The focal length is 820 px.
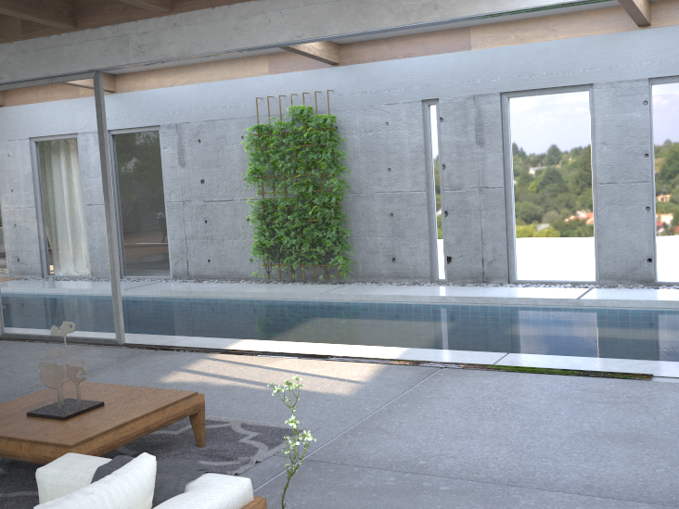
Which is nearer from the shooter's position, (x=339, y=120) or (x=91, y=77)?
(x=91, y=77)

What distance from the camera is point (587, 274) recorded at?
10219 mm

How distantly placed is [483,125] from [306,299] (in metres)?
3.26

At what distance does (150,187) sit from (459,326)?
22.5 ft

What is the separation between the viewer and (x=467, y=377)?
20.6 ft

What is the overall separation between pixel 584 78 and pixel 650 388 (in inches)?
208

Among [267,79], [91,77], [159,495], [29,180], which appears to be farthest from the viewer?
[267,79]

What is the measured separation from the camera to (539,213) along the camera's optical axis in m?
10.4

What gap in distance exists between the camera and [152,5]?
7.20 metres

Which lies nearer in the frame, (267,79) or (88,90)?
(88,90)

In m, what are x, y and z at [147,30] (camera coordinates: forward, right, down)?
(7.59, -1.76, -2.06)

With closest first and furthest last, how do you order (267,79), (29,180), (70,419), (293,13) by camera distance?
(70,419) → (293,13) → (29,180) → (267,79)

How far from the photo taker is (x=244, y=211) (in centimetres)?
1257

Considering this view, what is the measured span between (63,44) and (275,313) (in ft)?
12.7

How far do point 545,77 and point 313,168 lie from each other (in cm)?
348

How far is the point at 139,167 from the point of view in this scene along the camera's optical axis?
13565mm

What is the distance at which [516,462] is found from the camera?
4462 mm

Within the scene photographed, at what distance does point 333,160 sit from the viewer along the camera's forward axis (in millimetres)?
11503

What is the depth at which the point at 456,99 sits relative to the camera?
1070 cm

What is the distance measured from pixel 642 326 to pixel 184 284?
7.23 metres

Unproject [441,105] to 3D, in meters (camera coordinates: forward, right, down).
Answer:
(10.81, 1.36, -1.98)

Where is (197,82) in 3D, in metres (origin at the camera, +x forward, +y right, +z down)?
(12.83, -2.21, -2.67)
